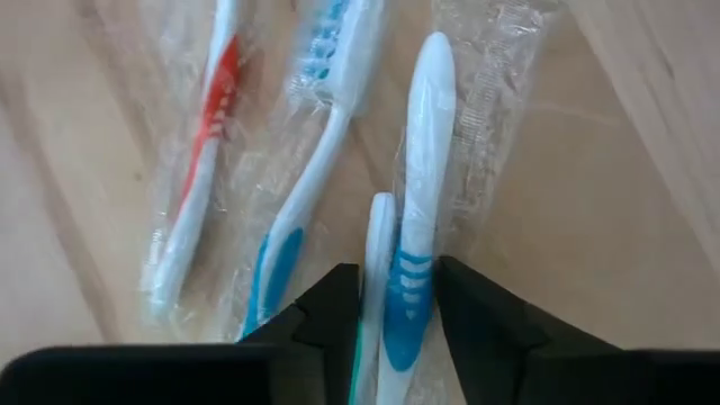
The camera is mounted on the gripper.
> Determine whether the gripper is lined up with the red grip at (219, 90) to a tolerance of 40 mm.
No
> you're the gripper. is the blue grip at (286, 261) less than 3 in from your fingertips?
Yes
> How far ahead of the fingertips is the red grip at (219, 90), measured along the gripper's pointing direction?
About 2.5 cm
